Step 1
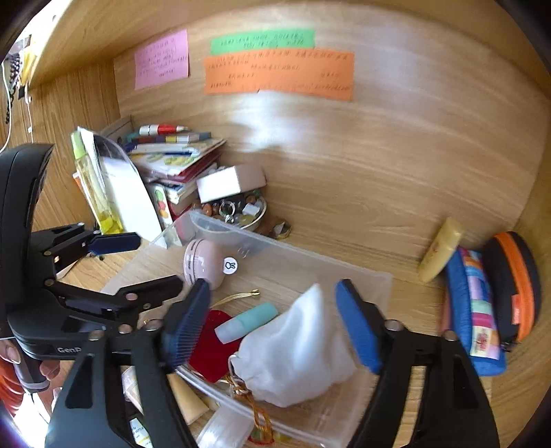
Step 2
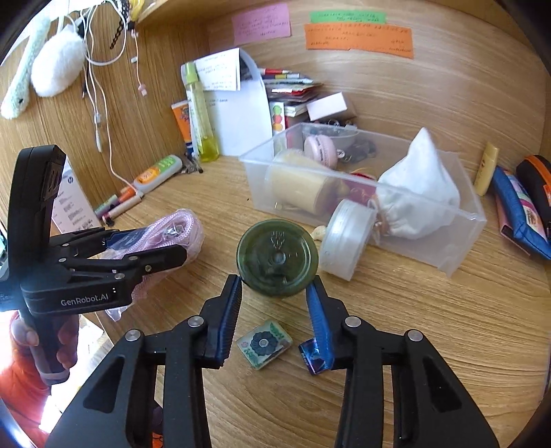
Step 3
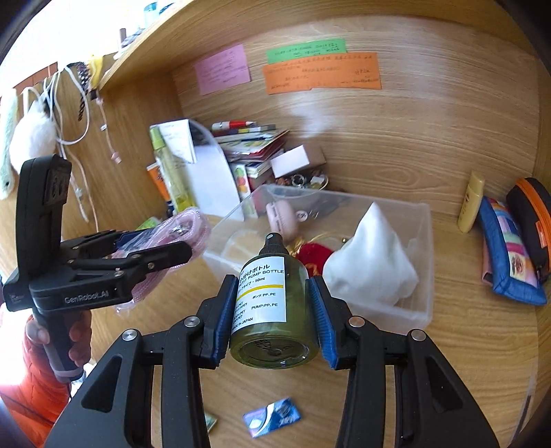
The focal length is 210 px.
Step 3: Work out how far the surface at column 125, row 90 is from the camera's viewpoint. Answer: 30.9 cm
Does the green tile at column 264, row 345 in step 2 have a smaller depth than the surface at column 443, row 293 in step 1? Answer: Yes
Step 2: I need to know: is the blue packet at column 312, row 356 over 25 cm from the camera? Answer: No
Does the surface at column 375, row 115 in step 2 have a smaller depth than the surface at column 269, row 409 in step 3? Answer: No
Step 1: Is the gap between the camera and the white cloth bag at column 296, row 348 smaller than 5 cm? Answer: No
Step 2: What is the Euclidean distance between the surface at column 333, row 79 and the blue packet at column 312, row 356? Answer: 43.6 cm
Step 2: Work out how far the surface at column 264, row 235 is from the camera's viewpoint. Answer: 11.5 cm
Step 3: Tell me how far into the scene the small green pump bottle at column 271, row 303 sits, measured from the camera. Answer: 8.5 cm
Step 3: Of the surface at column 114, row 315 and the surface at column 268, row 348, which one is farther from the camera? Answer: The surface at column 114, row 315
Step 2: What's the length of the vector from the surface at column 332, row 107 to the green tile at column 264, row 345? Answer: 34.7 cm
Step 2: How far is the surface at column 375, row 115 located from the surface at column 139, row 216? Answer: 45.6 cm
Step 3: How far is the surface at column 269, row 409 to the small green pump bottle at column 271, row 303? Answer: 14.1 cm
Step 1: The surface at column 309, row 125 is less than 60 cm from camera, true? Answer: Yes
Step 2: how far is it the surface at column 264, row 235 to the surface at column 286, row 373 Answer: 10.0 cm
